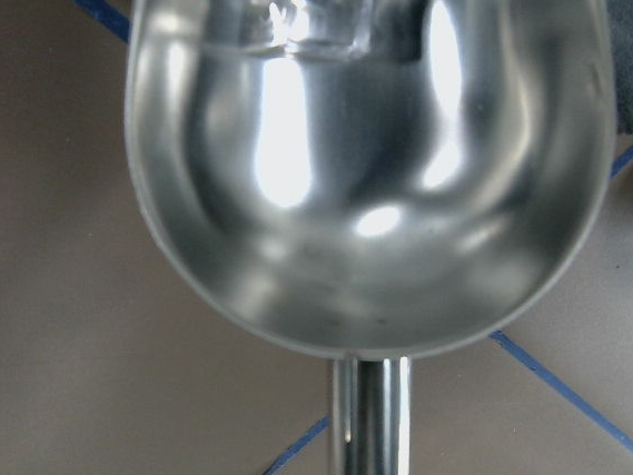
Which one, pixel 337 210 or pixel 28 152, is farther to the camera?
pixel 28 152

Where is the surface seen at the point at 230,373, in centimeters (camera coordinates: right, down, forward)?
(-6.1, 9.7, 36.7)

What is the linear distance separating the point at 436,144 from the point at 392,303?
48 mm

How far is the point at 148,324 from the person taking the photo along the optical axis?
332 millimetres

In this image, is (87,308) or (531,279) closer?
(531,279)

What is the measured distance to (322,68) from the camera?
0.462ft

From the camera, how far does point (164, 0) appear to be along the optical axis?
0.455 ft

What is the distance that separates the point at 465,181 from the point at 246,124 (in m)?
0.059

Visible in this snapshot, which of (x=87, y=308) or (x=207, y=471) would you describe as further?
(x=207, y=471)

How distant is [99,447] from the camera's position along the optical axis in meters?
0.377

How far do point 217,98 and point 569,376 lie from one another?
1.400 feet

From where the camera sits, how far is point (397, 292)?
0.387 ft

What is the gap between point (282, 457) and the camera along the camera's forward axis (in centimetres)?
42.2

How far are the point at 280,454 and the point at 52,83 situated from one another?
319mm

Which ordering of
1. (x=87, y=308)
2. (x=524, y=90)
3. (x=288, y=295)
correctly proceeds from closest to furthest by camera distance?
(x=288, y=295), (x=524, y=90), (x=87, y=308)

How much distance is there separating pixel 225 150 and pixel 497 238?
0.070 m

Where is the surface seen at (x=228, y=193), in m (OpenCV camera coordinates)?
(-0.022, -0.011, 0.128)

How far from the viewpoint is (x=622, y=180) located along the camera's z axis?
1.158 ft

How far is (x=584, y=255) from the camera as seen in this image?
1.247 feet

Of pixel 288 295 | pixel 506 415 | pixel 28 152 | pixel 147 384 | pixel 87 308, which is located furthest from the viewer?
pixel 506 415

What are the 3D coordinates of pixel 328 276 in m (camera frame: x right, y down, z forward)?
(0.003, 0.009, 0.120)

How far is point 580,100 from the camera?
0.166 meters

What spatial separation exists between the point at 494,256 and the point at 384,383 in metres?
0.043
